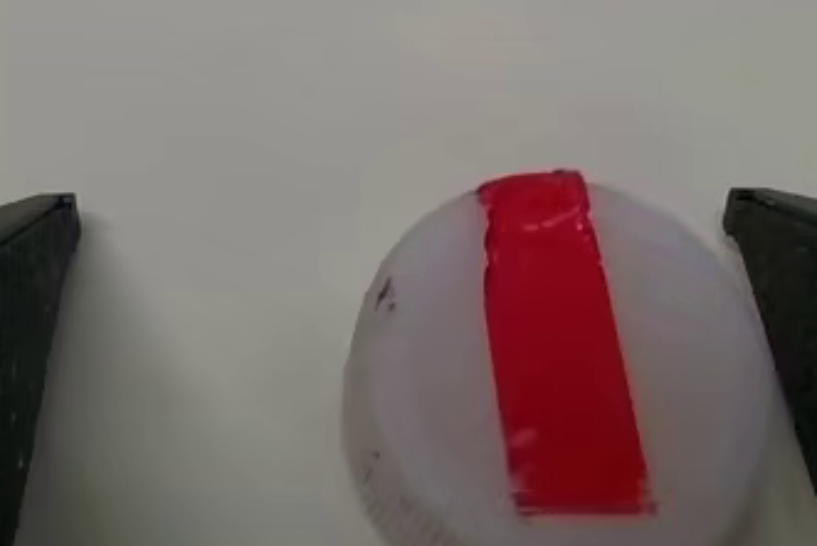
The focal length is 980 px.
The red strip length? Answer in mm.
Around 29 millimeters.

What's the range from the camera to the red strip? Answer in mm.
Around 78 millimeters.

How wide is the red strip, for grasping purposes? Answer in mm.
Around 11 millimeters.

